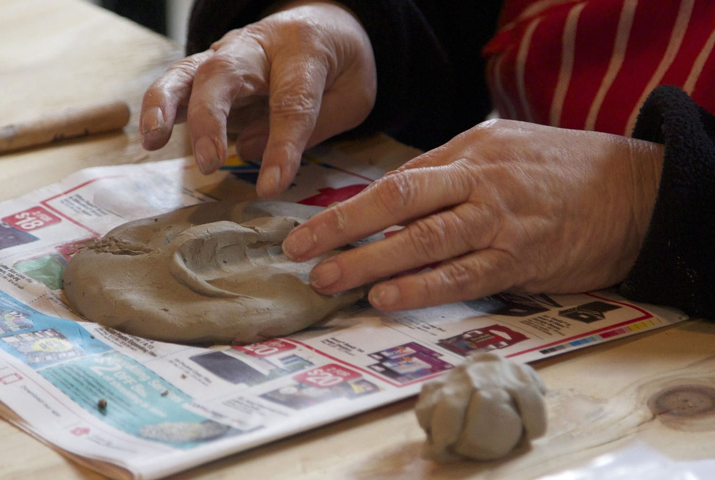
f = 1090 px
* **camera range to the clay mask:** 547 millimetres
